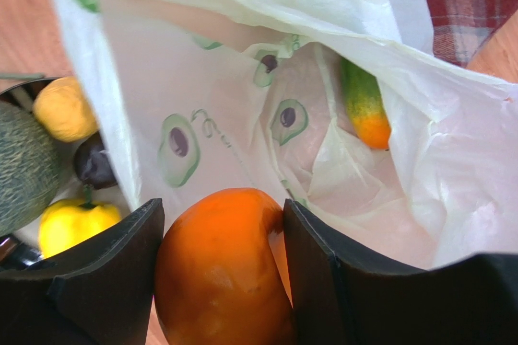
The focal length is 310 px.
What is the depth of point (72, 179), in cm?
30.9
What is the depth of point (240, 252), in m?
0.115
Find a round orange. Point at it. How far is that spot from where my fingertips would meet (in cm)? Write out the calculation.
Where the fingertips would meet: pixel (221, 207), depth ≈ 14.9 cm
Round orange: pixel (222, 273), depth ≈ 11.0 cm
Forward = object depth − fingertip depth = 11.0 − 14.9 = -3.9 cm
Right of the fingertips ≈ 0.1 cm
Down from the fingertips ≈ 1.9 cm
Total distance = √(forward² + right² + down²) = √((-3.9)² + 0.1² + 1.9²) = 4.3 cm
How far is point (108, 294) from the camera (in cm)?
7.7
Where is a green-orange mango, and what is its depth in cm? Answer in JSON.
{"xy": [366, 108], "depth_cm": 31.6}
